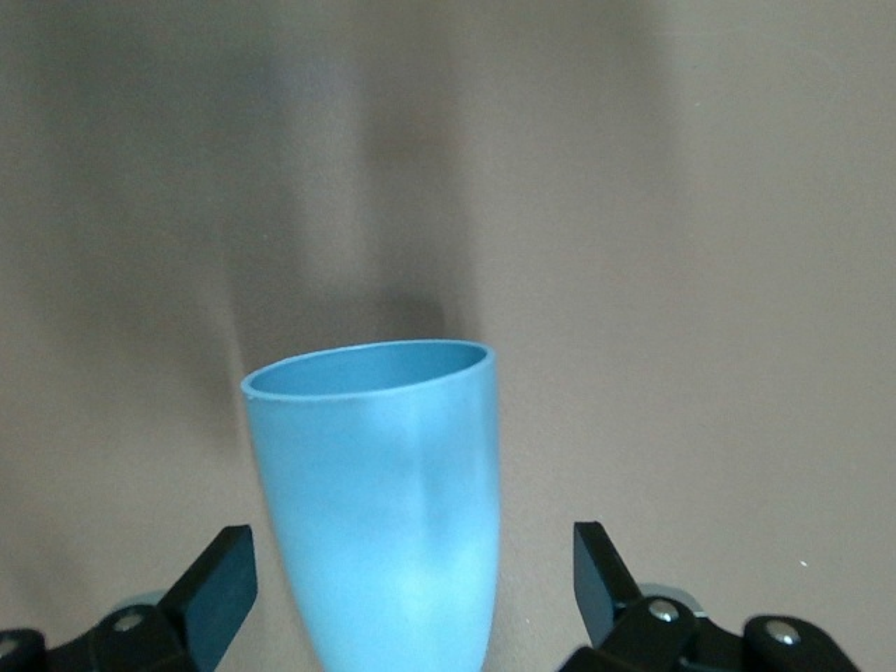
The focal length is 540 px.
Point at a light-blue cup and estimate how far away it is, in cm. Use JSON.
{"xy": [374, 437], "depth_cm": 14.3}
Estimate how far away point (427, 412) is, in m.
0.149
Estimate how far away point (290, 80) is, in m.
0.205
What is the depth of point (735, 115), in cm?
23.9
